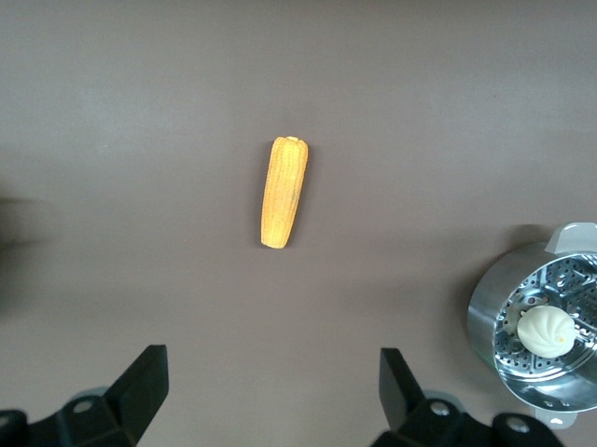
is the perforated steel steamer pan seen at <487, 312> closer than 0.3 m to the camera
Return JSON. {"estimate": false}
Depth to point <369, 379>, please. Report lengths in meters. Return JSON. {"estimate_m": 0.59}
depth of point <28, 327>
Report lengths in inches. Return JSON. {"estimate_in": 22}
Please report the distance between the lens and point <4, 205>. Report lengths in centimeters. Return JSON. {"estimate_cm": 52}
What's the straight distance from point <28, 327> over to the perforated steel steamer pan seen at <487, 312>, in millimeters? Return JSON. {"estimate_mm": 693}
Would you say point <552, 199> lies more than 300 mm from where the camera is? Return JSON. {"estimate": true}
